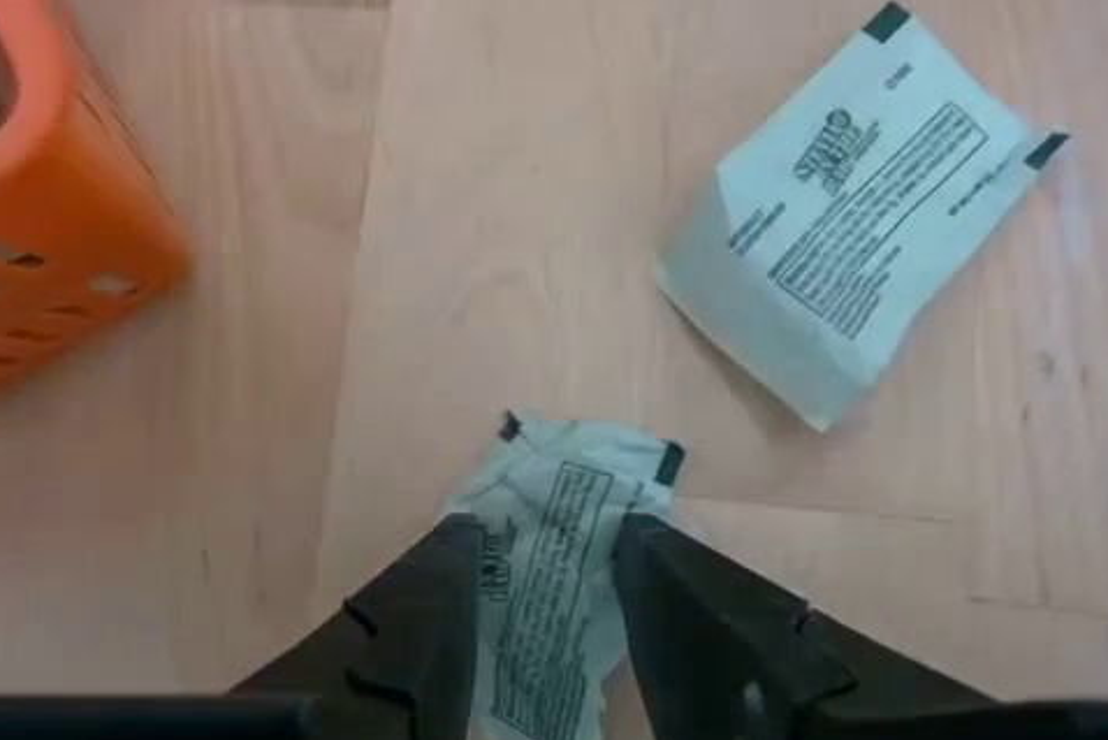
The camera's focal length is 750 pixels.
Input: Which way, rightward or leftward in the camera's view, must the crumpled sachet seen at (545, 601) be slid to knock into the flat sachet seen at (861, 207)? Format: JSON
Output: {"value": "rightward"}
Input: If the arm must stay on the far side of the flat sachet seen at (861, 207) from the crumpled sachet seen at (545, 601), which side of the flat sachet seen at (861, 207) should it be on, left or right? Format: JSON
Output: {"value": "right"}
